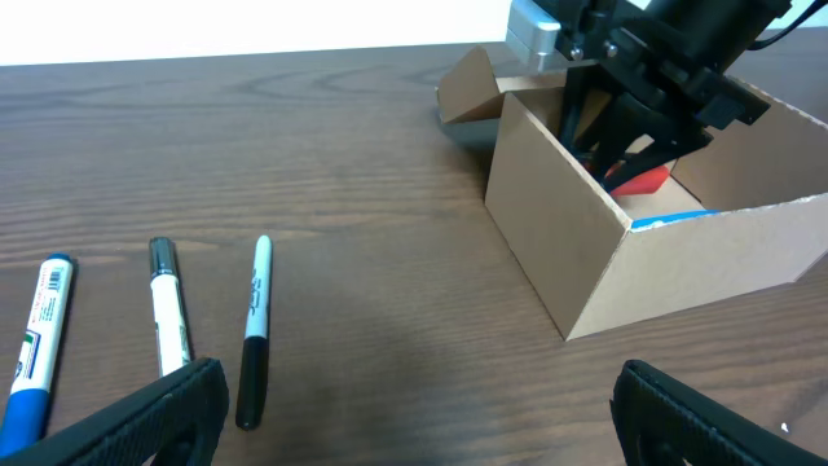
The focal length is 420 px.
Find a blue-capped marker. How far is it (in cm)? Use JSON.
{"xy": [23, 420], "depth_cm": 20.2}
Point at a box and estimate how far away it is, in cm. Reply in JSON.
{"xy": [616, 273], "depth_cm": 22.1}
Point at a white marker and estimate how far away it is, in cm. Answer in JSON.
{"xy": [254, 354], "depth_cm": 23.6}
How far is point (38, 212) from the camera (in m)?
0.322
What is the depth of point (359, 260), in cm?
30.2
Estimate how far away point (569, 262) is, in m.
0.244
